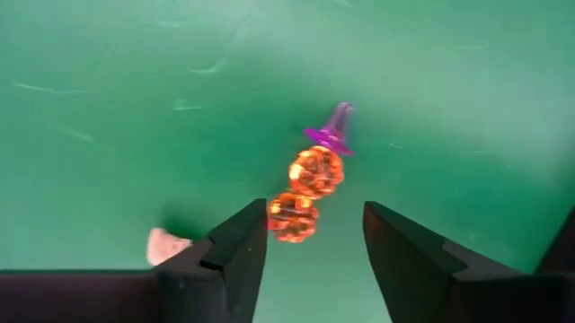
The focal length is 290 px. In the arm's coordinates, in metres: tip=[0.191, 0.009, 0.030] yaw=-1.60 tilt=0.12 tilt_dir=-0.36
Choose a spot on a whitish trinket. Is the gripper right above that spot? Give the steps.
Whitish trinket: pixel (166, 243)
Spot straight below the gripper: (315, 202)
Error right in the image ≈ -0.065 m
Error up in the image ≈ -0.022 m
Image right, in the arm's axes = (cos(yaw), sin(yaw)) = (cos(-1.60), sin(-1.60)) = (-0.029, -1.000)
Image up, in the arm's axes = (-sin(yaw), cos(yaw)) = (1.000, -0.029)
Move = error right · image right + error up · image up = -0.065 · (-0.029, -1.000) + (-0.022) · (1.000, -0.029) = (-0.020, 0.066) m
New position = tip + move = (0.191, 0.009) + (-0.020, 0.066) = (0.171, 0.075) m
Length of the move = √((-0.020)² + 0.066²) = 0.069 m
Lined up (within 0.02 m)? 0.069 ≥ 0.02, so no
